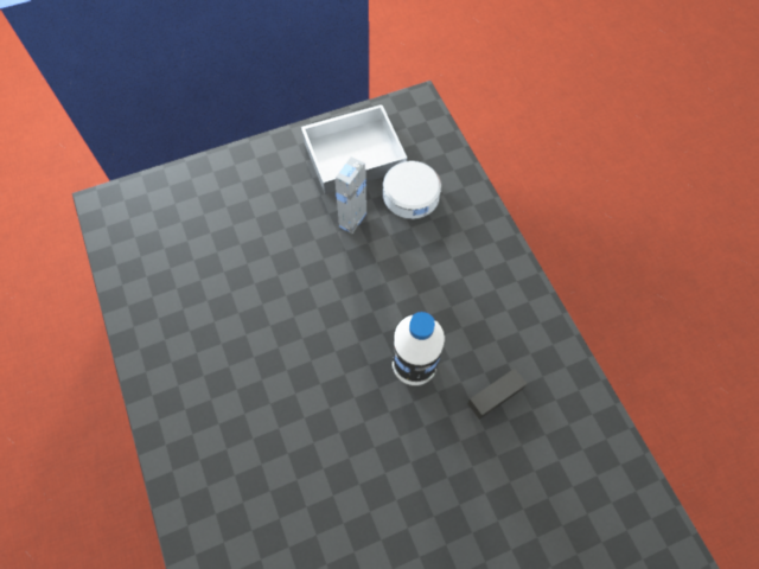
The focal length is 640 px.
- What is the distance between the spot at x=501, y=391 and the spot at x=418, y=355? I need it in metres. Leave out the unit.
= 0.14
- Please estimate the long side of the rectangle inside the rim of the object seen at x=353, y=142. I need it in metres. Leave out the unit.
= 0.13
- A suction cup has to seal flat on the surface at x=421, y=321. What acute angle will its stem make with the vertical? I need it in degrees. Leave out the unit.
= 0
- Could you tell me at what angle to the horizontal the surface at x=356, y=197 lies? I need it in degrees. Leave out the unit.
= 90
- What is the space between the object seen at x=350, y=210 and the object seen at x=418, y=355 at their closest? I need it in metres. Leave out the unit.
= 0.19
